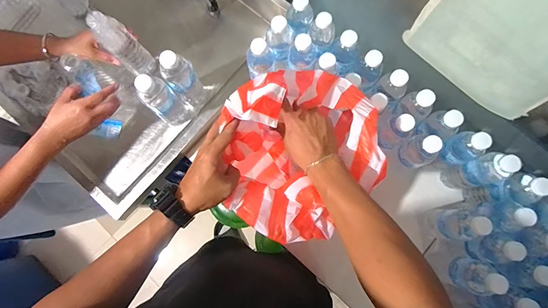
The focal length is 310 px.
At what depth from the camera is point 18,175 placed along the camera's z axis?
0.581 m

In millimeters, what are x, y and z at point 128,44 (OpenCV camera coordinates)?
(-305, -230, 662)

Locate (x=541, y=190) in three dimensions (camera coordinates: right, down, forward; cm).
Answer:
(46.9, 6.4, 55.2)

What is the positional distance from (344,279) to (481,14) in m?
0.544

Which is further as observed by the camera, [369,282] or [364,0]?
[364,0]

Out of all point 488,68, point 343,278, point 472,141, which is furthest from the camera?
point 343,278

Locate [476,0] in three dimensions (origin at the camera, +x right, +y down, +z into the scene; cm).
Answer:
(26.9, -20.4, 41.8)

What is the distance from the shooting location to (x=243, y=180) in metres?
0.527

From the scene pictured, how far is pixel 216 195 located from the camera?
0.469m

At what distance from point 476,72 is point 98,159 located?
2.645ft

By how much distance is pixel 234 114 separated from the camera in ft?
1.511

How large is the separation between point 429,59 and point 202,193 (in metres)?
0.459

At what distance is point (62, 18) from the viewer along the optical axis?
0.826 metres

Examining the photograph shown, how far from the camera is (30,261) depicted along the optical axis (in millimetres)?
1480

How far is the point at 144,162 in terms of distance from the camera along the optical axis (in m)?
0.739

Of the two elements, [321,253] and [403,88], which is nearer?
[403,88]

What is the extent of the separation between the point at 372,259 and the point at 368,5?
18.43 inches

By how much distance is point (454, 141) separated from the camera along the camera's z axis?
61.5 cm

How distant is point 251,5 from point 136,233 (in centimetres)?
63.6

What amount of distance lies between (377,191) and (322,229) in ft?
0.774

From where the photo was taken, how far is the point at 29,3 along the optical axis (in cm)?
78.1

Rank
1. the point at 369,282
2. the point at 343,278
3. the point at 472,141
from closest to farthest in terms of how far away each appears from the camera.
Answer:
the point at 369,282 < the point at 472,141 < the point at 343,278

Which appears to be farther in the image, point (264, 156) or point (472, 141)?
point (264, 156)
